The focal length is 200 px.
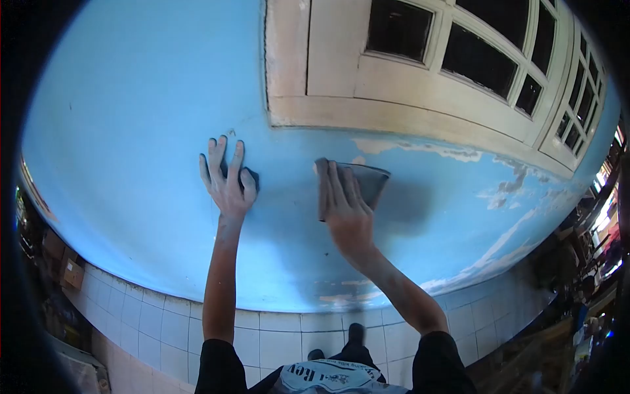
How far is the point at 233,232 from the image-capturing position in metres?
0.341

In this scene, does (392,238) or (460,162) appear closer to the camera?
(460,162)

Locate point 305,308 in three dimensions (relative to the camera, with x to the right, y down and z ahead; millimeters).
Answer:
(-133, 689, 1167)

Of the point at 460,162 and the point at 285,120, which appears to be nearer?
the point at 285,120

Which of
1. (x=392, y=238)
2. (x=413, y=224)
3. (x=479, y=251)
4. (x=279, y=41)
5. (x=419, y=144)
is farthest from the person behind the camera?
(x=479, y=251)

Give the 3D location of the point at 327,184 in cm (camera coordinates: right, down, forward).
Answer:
(0.2, -2.4, 29.0)

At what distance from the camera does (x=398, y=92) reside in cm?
22.6

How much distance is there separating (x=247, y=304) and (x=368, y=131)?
1.245 meters

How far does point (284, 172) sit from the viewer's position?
0.326m

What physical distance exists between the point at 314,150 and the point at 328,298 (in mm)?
909

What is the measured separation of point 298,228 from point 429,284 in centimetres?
96.5

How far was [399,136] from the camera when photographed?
281 mm

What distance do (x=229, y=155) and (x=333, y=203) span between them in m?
0.171

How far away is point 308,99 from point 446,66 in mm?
348

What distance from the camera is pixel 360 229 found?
27.4cm

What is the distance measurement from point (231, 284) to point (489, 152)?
1.834 ft

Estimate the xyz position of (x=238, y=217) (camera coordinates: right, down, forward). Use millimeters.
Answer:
(-160, 29, 343)

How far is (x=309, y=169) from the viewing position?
1.057ft

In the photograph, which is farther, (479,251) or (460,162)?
(479,251)

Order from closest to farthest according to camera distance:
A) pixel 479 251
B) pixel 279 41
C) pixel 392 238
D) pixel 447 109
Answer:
pixel 279 41 < pixel 447 109 < pixel 392 238 < pixel 479 251

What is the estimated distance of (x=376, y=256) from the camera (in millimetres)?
293

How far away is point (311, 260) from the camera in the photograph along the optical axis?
609mm

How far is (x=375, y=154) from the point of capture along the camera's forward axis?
306 millimetres
